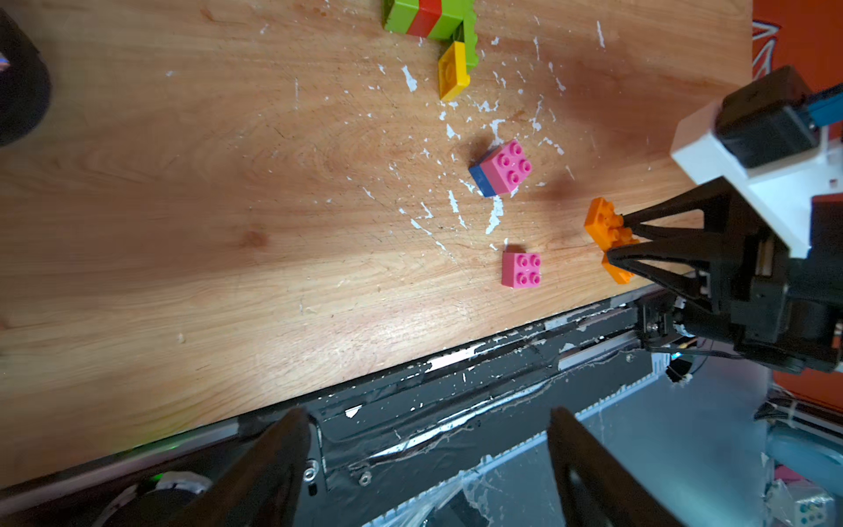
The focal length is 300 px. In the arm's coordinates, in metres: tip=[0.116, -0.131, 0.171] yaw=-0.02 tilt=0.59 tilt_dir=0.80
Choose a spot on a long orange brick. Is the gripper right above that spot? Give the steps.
Long orange brick: at (606, 224)
Spot straight below the gripper: (345, 312)
Offset right in the picture: about 0.222 m
Offset up in the picture: about 0.067 m
Picture right, in the arm's axes = (cos(yaw), sin(yaw)) = (cos(-0.02), sin(-0.02)) = (1.000, -0.020)
Picture up, in the arm's axes = (-sin(yaw), cos(yaw)) = (0.020, 1.000)
Move = offset right * picture right + offset up * picture up = 0.222 * (1.000, -0.020) + 0.067 * (0.020, 1.000) = (0.223, 0.063) m
Goal = tip + move = (0.116, -0.131) + (0.223, 0.063) = (0.339, -0.068) m
Length of the move = sqrt(0.223^2 + 0.063^2) = 0.232 m
Lined up (within 0.02 m)? 0.232 >= 0.02, so no
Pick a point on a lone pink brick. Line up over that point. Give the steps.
Lone pink brick: at (521, 268)
Spot straight below the gripper: (345, 312)
Offset right in the picture: about 0.163 m
Offset up in the picture: about 0.028 m
Picture right, in the arm's axes = (cos(yaw), sin(yaw)) = (cos(-0.02), sin(-0.02)) = (1.000, -0.020)
Picture up, in the arm's axes = (-sin(yaw), cos(yaw)) = (0.020, 1.000)
Move = offset right * picture right + offset up * picture up = 0.163 * (1.000, -0.020) + 0.028 * (0.020, 1.000) = (0.164, 0.025) m
Goal = tip + move = (0.116, -0.131) + (0.164, 0.025) = (0.280, -0.106) m
Length of the move = sqrt(0.164^2 + 0.025^2) = 0.166 m
Lined up before the move (within 0.02 m)? 0.166 >= 0.02, so no
